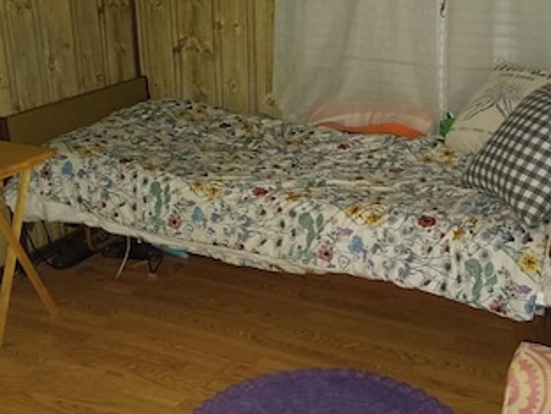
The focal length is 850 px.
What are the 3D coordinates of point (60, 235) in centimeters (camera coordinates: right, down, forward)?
(-107, 14, 427)

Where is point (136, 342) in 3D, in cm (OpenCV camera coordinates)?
(-55, 54, 336)

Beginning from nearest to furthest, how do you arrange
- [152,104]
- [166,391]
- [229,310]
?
[166,391], [229,310], [152,104]

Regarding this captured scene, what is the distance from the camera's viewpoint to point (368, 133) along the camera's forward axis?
4.07 metres

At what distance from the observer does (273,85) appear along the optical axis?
4.37 metres

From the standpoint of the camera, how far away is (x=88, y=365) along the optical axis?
3203mm

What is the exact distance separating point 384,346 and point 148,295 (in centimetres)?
110

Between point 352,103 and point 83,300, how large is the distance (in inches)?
62.5

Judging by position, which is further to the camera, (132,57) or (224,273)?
(132,57)

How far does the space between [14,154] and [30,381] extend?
90 cm

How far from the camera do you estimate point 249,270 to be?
3978 millimetres

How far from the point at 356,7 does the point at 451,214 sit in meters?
1.38

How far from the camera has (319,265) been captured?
3.23m

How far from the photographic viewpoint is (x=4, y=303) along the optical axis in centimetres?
336

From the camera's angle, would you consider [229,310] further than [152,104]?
No

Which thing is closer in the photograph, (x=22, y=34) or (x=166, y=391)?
(x=166, y=391)

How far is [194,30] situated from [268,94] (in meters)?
0.52

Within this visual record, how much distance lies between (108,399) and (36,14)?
6.28 ft

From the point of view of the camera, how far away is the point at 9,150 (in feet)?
11.3

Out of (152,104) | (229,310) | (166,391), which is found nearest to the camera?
(166,391)

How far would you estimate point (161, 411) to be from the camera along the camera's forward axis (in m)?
2.90

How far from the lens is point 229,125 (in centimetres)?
425

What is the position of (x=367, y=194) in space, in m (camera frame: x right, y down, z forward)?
(0.36, -0.05, 3.31)
